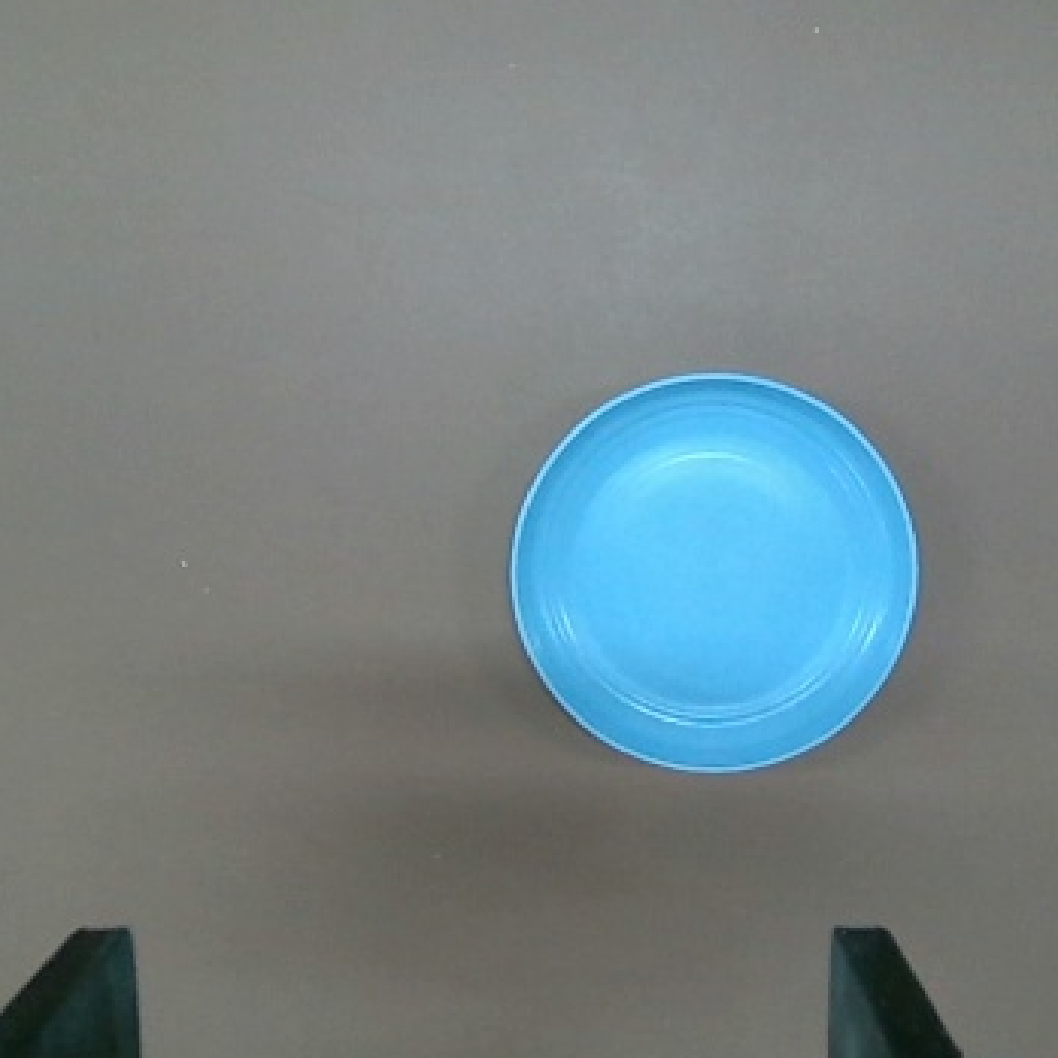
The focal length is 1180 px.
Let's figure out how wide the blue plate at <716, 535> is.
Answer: 19.6 cm
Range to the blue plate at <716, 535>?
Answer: 59.0 cm
